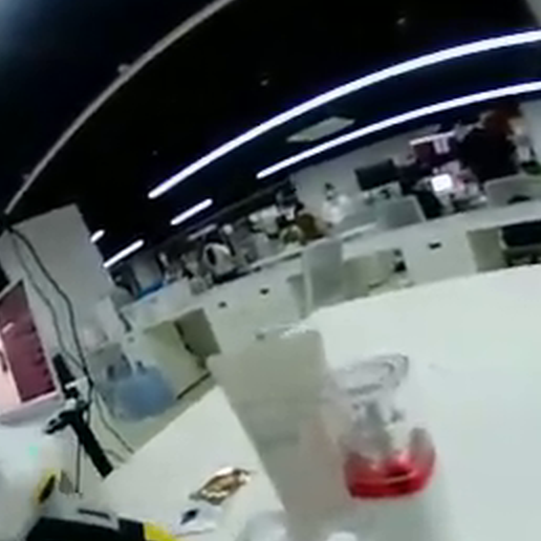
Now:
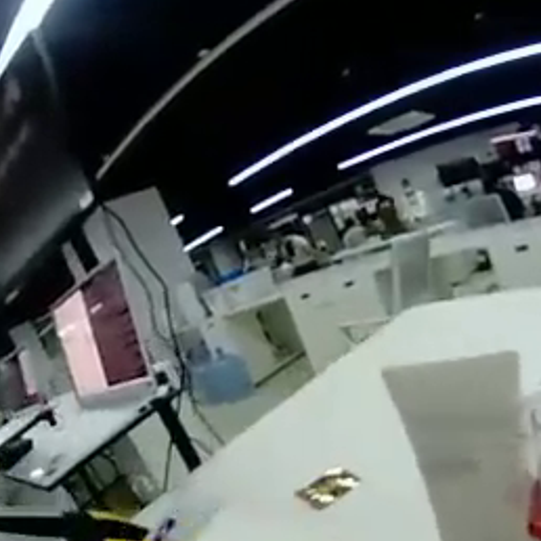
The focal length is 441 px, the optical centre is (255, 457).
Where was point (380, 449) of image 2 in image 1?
hidden
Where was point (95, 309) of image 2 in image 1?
[6, 329]
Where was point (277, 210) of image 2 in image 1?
[198, 221]
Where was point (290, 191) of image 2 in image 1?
[210, 202]
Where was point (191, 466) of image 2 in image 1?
[104, 474]
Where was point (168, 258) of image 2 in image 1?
[80, 276]
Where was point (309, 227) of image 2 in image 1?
[229, 237]
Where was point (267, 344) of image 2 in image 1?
[188, 355]
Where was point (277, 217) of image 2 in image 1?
[198, 227]
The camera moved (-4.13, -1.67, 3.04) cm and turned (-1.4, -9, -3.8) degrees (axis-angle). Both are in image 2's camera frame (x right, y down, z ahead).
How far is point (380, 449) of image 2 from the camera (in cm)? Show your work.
Same point in image 1: hidden, so can't triangulate
Depth ~ 52.0 cm
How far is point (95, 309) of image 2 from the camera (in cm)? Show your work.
Same point in image 1: (6, 329)
Lens distortion: too large to triangulate
Depth ~ 73.3 cm
